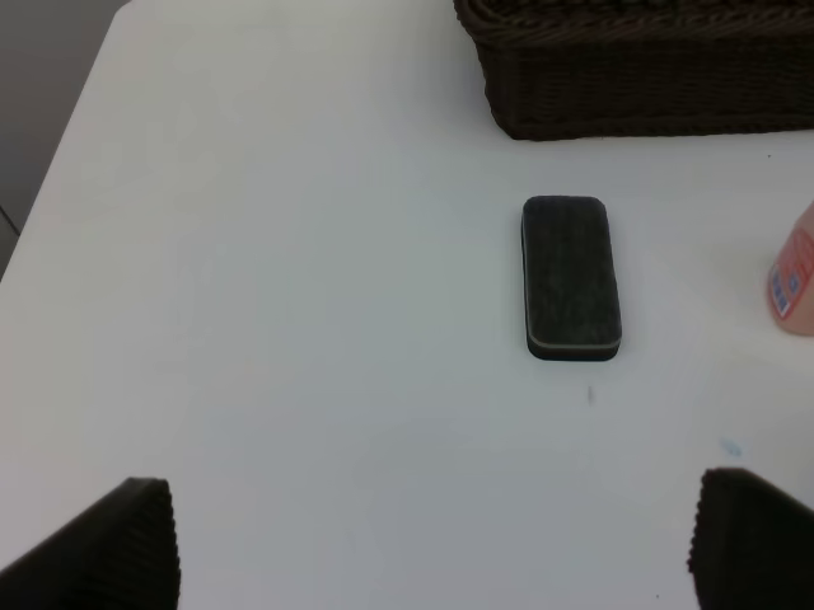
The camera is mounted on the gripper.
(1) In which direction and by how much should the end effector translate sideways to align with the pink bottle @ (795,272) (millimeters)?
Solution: 198 millimetres right.
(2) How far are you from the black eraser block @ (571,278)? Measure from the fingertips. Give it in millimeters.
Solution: 329 millimetres.
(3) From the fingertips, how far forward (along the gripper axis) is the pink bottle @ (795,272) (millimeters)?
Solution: 280 millimetres.
